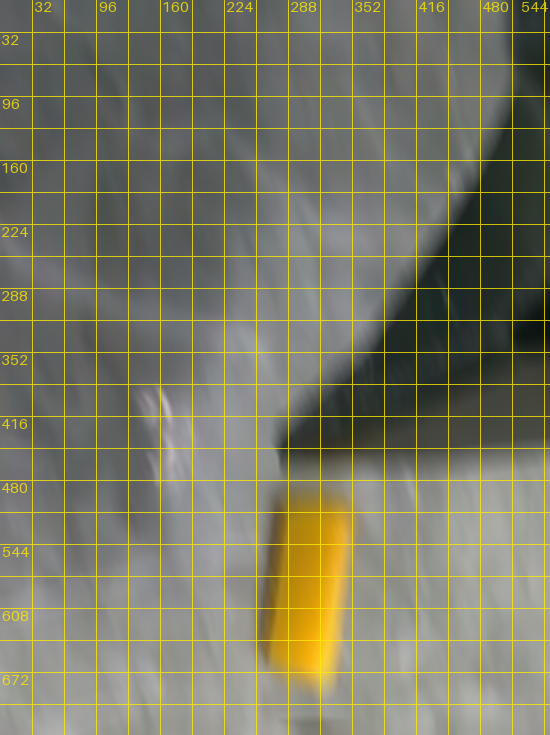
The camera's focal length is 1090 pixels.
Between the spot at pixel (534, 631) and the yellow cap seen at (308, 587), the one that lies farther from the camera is the spot at pixel (534, 631).
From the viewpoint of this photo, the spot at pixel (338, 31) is 180 mm away.
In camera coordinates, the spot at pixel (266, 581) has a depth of 189 mm.
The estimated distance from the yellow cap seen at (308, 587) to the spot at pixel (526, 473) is 54 mm.
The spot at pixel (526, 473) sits 213 mm from the camera.
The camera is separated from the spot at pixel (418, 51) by 187 mm.
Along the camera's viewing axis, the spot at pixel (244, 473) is 184 mm out.
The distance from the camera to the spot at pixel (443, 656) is 211 mm.
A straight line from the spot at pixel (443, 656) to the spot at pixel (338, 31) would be 115 mm long.
